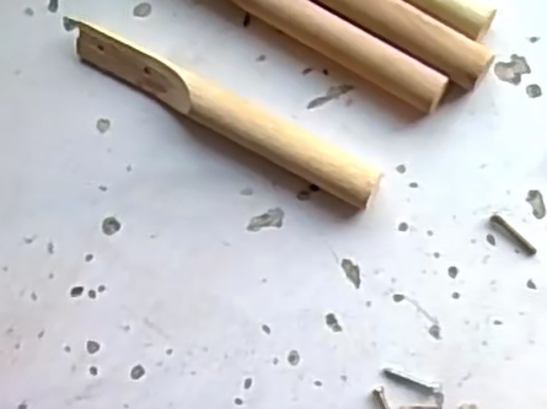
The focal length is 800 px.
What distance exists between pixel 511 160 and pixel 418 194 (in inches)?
1.92

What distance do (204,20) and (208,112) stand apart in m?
0.06

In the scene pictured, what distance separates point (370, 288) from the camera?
391 mm

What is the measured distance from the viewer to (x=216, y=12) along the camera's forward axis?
419mm

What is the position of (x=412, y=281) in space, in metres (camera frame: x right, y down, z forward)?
(0.068, 0.038, 0.386)

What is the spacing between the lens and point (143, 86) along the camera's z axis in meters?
0.42

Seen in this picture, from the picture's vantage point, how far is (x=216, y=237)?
0.41 m

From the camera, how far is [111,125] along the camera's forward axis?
1.404 feet

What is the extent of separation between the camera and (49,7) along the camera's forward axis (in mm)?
441

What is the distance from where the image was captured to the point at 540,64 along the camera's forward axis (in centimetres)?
38.1

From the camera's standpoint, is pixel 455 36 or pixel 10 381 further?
pixel 10 381

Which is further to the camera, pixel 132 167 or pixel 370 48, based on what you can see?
pixel 132 167

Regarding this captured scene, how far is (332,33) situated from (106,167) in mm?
137

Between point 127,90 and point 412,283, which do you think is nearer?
point 412,283

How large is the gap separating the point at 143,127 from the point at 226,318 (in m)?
0.11

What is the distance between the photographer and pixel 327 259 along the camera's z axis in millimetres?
397

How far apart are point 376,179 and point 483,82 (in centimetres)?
7.3

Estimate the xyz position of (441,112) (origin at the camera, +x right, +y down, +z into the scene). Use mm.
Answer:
(84, -46, 392)

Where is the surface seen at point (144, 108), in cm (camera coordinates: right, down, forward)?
(-6.6, -5.0, 42.3)

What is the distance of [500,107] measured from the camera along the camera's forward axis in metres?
0.38

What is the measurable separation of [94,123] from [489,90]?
0.674ft
